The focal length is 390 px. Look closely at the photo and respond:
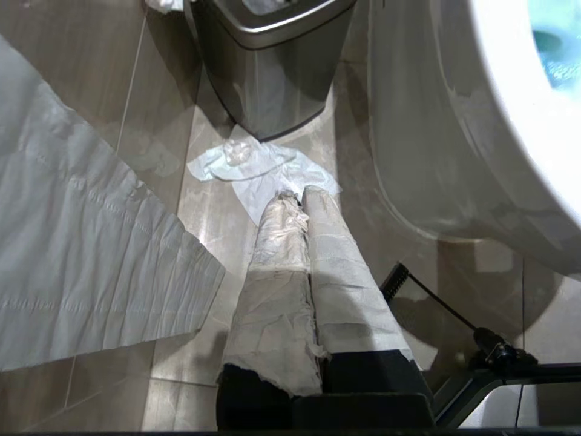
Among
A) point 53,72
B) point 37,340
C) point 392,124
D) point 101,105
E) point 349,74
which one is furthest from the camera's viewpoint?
point 349,74

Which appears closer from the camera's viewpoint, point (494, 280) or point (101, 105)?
point (101, 105)

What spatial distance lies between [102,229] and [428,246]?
64.4 cm

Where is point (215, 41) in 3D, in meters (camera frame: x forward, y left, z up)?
(0.525, 0.100, 0.236)

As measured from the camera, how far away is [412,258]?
2.405 ft

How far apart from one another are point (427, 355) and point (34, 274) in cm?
67.7

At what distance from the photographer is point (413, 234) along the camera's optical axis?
2.441ft

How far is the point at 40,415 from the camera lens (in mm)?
334

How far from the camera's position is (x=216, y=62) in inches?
22.81

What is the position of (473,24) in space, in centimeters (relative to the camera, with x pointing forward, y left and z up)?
(32.2, -14.3, 15.2)

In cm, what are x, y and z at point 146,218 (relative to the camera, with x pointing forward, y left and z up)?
(26.1, 9.8, 0.0)

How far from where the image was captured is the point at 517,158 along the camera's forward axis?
0.303m

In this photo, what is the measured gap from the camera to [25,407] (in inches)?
12.12

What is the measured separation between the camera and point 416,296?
716 mm

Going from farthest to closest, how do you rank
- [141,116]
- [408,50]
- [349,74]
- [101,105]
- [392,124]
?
1. [349,74]
2. [392,124]
3. [408,50]
4. [141,116]
5. [101,105]

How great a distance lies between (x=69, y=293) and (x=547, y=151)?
0.320 meters

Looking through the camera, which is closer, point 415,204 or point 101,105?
point 101,105

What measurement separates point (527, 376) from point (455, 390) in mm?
76

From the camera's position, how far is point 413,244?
73.9 centimetres

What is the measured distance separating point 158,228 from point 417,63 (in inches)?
17.55

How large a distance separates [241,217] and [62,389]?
413 mm

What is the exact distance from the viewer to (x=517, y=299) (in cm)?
72.9

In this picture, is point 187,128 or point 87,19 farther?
point 187,128
